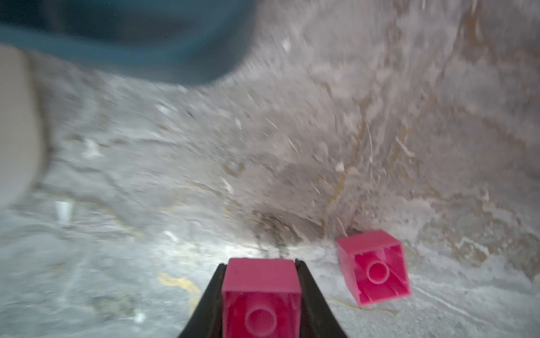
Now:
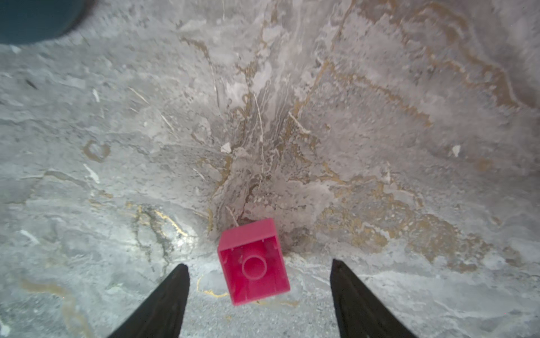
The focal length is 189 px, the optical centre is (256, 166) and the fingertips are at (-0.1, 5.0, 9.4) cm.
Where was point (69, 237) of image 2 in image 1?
[203, 238]
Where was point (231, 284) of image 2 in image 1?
[356, 286]
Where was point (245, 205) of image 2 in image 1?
[353, 217]
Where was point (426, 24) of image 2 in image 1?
[521, 65]
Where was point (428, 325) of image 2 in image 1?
out of view
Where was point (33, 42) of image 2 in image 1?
[199, 84]
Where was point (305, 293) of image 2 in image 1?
[405, 303]
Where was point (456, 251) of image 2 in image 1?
out of view
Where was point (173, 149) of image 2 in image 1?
[295, 167]
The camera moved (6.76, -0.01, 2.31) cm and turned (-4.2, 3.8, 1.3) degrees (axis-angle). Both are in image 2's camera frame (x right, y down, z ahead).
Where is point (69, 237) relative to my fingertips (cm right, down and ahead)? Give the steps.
Same point in image 1: (203, 238)
Lens distortion: small
Corrected for the turn = (203, 238) rotated by (4.2, -3.8, -1.3) degrees = (192, 225)
Disparity in x = 192 - 69 = 123 px
Pixels from centre = 192 - 256 = -64 px
Depth = (focal length * move right - pixels from centre * move ahead) / disparity = (189 * 6.76 - (-64) * 2.31) / 123 = (1277.64 - (-147.84)) / 123 = 1425.48 / 123 = 11.6 cm
Right of the camera: about -11.6 cm
Down from the camera: about 4.1 cm
From the fingertips = (right, down, depth) - fingertips = (-11.6, 4.1, 11.6) - (-0.1, 5.0, 9.4) = (-11.5, -0.9, 2.2) cm
Between the fingers? no
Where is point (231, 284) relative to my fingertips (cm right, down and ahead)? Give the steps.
Same point in image 1: (356, 286)
Lens distortion: small
Corrected for the turn = (356, 286) rotated by (4.2, -3.8, -1.3) degrees = (339, 262)
Disparity in x = 339 - 231 = 108 px
Pixels from centre = 339 - 256 = 83 px
Depth = (focal length * move right - pixels from centre * move ahead) / disparity = (189 * 6.76 - 83 * 2.31) / 108 = (1277.64 - 191.73) / 108 = 1085.91 / 108 = 10.1 cm
Right of the camera: about -1.3 cm
Down from the camera: about 5.9 cm
From the fingertips = (right, down, depth) - fingertips = (-1.3, 5.9, 10.1) - (-0.1, 5.0, 9.4) = (-1.2, 0.9, 0.7) cm
Between the fingers? maybe
